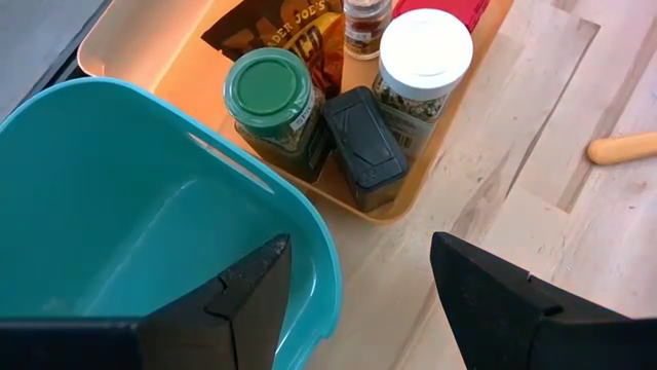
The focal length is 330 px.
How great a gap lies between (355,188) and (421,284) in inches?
4.13

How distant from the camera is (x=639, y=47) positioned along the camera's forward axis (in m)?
0.263

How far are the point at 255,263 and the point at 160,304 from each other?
0.718 ft

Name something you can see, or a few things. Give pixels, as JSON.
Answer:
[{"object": "orange tray", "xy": [404, 210]}]

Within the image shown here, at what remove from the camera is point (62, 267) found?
22.7 centimetres

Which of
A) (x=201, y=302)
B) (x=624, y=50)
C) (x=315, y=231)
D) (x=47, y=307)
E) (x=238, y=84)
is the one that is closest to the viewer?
(x=201, y=302)

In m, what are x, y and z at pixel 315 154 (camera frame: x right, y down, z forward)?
(-0.010, -0.021, 0.212)

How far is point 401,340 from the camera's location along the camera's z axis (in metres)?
0.235

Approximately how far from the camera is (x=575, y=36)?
0.270 metres

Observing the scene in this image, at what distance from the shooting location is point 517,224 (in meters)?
0.244

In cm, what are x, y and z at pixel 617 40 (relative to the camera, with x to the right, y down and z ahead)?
(23.1, -11.9, 26.6)

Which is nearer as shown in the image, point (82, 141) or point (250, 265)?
point (250, 265)

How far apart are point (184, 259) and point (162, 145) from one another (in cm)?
9.3

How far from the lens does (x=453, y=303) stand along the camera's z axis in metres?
0.090

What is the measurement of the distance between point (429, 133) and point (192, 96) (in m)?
0.208

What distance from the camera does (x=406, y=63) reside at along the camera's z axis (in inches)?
6.33

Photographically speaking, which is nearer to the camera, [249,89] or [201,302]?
[201,302]

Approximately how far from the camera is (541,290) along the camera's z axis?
6.7cm
